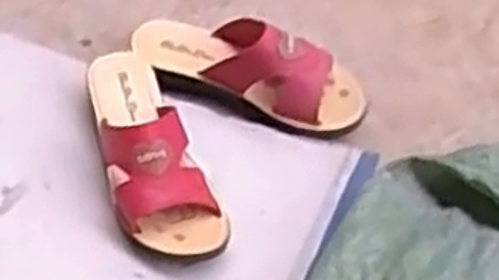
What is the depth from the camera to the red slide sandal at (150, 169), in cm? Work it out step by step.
Opposite edges: (96, 58), (192, 260)
True size across the view ~ 19.7 cm
Apparent size = sqrt((192 - 96)**2 + (260 - 58)**2) = 224 px
Focal length ~ 1040 px
Depth = focal length * true size / apparent size = 1040 * 19.7 / 224 = 91.5 cm
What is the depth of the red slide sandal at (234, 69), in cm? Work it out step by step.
Opposite edges: (140, 25), (362, 119)
True size across the view ~ 22.7 cm
Apparent size = sqrt((362 - 140)**2 + (119 - 25)**2) = 241 px
Depth = focal length * true size / apparent size = 1040 * 22.7 / 241 = 98.0 cm
